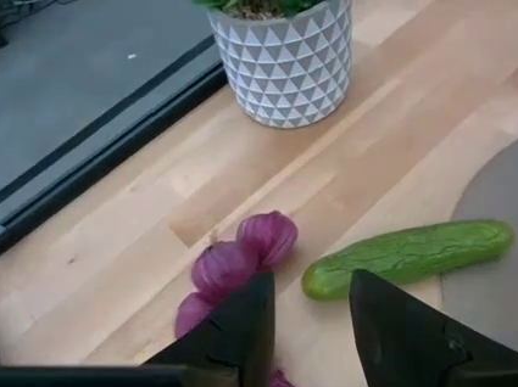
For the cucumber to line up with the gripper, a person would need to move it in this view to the left.
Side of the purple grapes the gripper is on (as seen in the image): right
